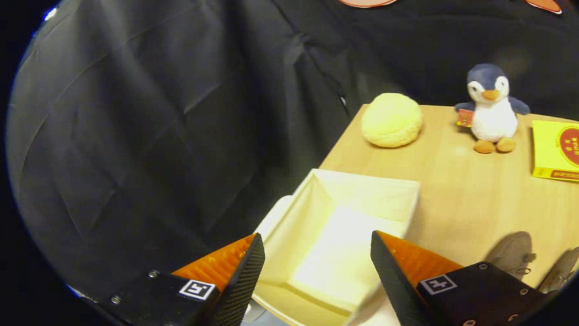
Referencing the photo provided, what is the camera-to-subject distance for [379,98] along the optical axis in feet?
1.732

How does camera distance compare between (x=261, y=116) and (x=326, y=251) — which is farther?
(x=261, y=116)

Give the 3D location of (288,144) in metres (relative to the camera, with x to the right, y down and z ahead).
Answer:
(-0.008, -0.106, 1.089)

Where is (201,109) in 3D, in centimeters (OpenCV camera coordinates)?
(-33.3, -22.0, 72.9)

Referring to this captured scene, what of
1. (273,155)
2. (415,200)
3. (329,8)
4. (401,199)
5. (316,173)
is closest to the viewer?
(415,200)

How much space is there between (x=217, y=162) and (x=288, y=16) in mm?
792

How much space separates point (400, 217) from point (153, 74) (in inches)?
34.21

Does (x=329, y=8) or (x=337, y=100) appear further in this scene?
(x=337, y=100)

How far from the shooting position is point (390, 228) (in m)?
0.358

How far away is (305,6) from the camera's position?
65.2 centimetres

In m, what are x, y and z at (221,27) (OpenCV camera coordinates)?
(-0.302, -0.620, 0.677)

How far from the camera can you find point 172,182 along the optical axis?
27.18 inches

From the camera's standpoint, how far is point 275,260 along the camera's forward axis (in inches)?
13.39

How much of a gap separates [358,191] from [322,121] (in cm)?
78.0

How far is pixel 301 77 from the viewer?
90.9 cm

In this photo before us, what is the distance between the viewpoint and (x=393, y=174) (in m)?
0.478

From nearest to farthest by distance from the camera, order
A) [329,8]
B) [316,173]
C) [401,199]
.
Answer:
[401,199] < [316,173] < [329,8]

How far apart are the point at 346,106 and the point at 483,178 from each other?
0.807 m

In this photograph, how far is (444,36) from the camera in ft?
1.313

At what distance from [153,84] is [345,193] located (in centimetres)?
73.1

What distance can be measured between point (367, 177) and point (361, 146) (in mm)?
326

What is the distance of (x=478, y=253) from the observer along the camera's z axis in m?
0.235

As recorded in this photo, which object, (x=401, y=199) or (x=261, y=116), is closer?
(x=401, y=199)
